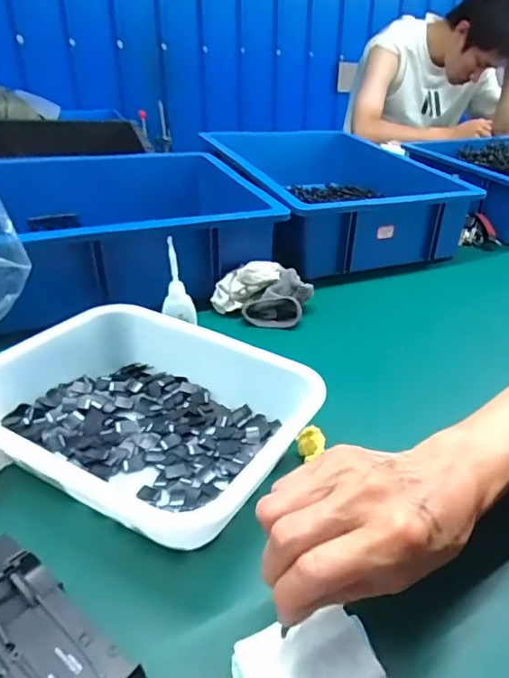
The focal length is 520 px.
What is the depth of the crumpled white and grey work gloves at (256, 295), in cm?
63.0
